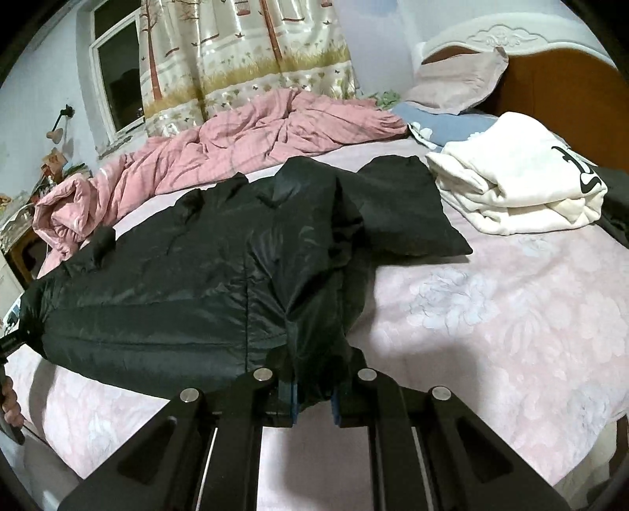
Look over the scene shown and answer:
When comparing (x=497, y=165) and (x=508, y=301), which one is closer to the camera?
(x=508, y=301)

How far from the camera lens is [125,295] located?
252 mm

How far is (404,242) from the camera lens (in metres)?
0.196

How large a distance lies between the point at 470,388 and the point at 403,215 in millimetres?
153

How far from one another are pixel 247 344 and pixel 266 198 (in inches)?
10.22

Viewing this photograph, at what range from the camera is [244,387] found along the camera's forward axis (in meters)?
0.071

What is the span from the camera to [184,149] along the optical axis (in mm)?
670

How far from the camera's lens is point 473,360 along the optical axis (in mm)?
131

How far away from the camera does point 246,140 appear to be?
2.022 ft

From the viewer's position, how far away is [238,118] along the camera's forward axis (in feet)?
2.377

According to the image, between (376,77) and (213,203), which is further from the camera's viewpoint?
(376,77)

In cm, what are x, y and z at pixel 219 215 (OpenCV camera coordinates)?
(-15.5, -8.1, 37.3)

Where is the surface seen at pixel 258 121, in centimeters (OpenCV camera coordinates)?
(-19.4, -50.8, 73.4)

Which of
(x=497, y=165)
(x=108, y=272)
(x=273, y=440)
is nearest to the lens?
(x=273, y=440)

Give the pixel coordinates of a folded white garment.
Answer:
(523, 184)

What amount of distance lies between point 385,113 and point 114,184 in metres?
0.942

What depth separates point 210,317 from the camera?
189 mm

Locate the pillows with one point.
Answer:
(460, 79)
